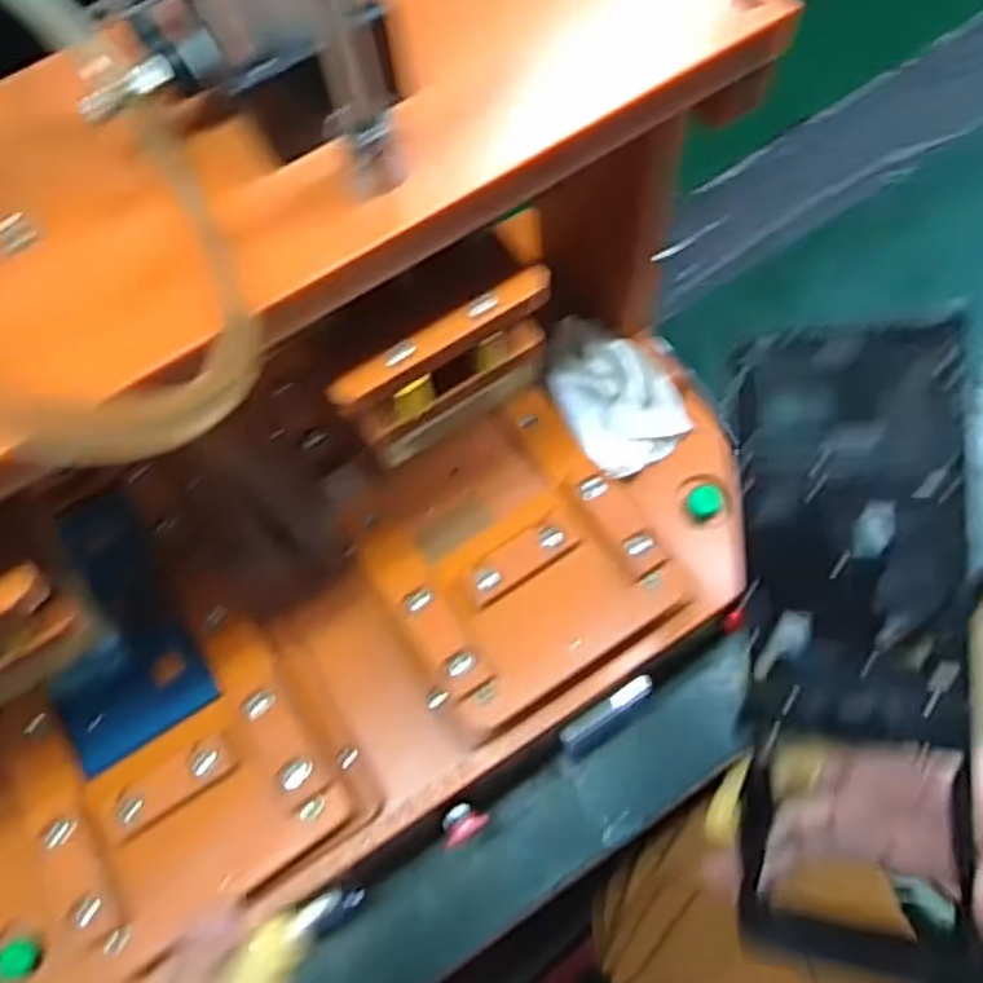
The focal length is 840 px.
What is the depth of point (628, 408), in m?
0.418
